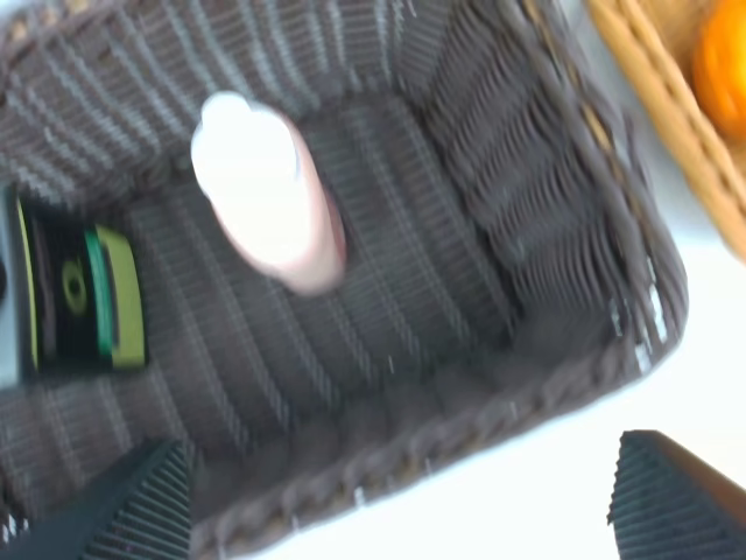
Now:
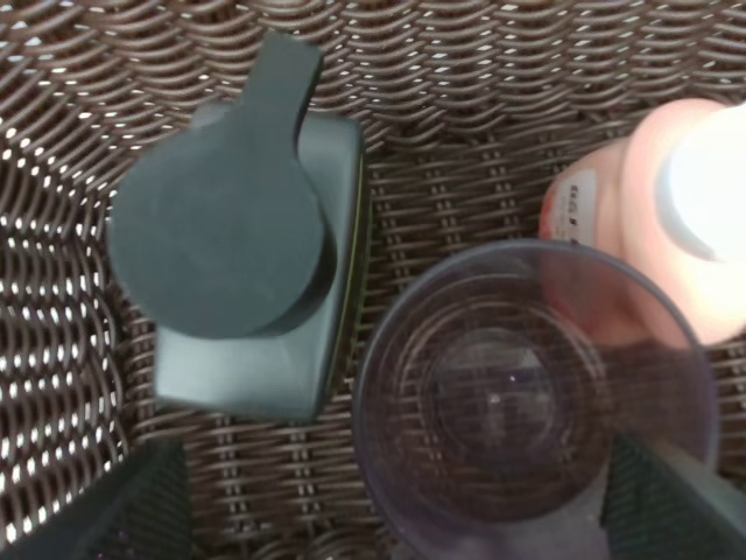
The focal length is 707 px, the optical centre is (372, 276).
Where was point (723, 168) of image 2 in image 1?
[229, 128]
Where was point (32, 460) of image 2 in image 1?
out of view
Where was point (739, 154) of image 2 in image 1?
[235, 116]
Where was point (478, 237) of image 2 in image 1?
hidden
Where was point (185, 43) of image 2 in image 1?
out of view
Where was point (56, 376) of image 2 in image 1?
out of view
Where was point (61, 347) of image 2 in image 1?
out of view
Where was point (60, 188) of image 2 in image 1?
out of view
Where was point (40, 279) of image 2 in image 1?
out of view
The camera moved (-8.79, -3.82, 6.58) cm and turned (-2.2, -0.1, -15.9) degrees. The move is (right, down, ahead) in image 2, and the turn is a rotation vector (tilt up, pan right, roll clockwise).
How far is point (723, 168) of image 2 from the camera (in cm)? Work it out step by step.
Same point in image 1: (229, 128)
Lens distortion: small
Without the rotation = (229, 128) rotated by (2.2, 0.1, 15.9) degrees = (279, 66)
Disparity in x = 279 - 723 = -444 px
Pixels from centre = 279 - 372 = -93 px
Depth = (focal length · move right - pixels from centre · move ahead) / disparity = (707 · (-8.79) - (-93) · 6.58) / (-444) = (-6214.53 - (-611.94)) / (-444) = -5602.59 / (-444) = 12.6 cm
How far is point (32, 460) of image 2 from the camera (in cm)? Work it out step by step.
Same point in image 1: out of view, so can't triangulate
Estimated depth ≈ 20.8 cm
